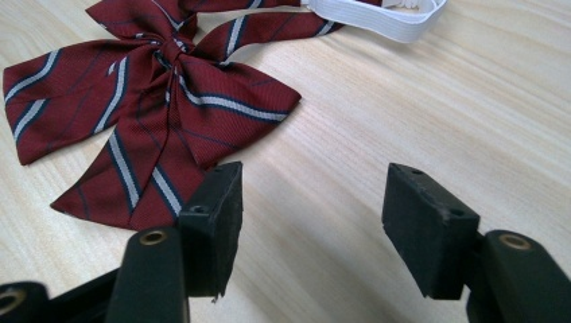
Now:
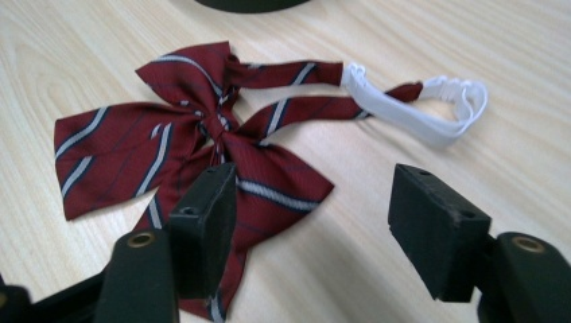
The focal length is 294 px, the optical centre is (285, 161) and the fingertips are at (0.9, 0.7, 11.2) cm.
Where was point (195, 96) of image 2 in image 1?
[150, 26]
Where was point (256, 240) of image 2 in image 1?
[224, 153]
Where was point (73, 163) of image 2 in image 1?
[24, 106]
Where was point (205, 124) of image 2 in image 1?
[162, 51]
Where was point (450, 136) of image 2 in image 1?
[415, 23]
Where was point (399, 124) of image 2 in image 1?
[363, 27]
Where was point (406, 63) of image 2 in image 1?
out of view
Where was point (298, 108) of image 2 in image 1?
[257, 25]
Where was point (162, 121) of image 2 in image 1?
[117, 57]
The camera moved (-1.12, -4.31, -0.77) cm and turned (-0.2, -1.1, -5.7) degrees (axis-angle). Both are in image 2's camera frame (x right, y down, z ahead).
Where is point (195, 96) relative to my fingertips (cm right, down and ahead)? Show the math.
Same point in image 1: (150, 26)
Lens distortion: small
Corrected for the turn = (150, 26) rotated by (0.2, 1.1, 5.7) degrees = (171, 13)
Shift in y = 13 − 96 = -83 px
Pixels from centre = 13 − 161 = -148 px
Depth = (focal length × move down − pixels from centre × move ahead) / shift = (294 × (-4.31) − (-148) × (-0.77)) / (-83) = (-1267.14 − 113.96) / (-83) = -1381.1 / (-83) = 16.6 cm
Right of the camera = (x − centre x) × depth / focal length = (195 − 285) × 16.6 / 294 = -5.1 cm
Down from the camera = (y − centre y) × depth / focal length = (96 − 161) × 16.6 / 294 = -3.7 cm
Offset = (right, down, depth) − fingertips = (-5.1, -3.7, 16.6) − (0.9, 0.7, 11.2) = (-6.0, -4.4, 5.4) cm
Between the fingers? no
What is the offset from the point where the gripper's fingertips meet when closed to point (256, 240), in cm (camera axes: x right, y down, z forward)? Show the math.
Same point in image 1: (224, 153)
Lens distortion: small
Corrected for the turn = (224, 153) rotated by (0.2, 1.1, 5.7) degrees = (231, 146)
Shift in y = 146 − 240 = -94 px
Pixels from centre = 146 − 161 = -15 px
Depth = (focal length × move down − pixels from centre × move ahead) / shift = (294 × (-4.31) − (-15) × (-0.77)) / (-94) = (-1267.14 − 11.55) / (-94) = -1278.69 / (-94) = 13.6 cm
Right of the camera = (x − centre x) × depth / focal length = (256 − 285) × 13.6 / 294 = -1.3 cm
Down from the camera = (y − centre y) × depth / focal length = (240 − 161) × 13.6 / 294 = 3.7 cm
Offset = (right, down, depth) − fingertips = (-1.3, 3.7, 13.6) − (0.9, 0.7, 11.2) = (-2.2, 3.0, 2.4) cm
Between the fingers? no
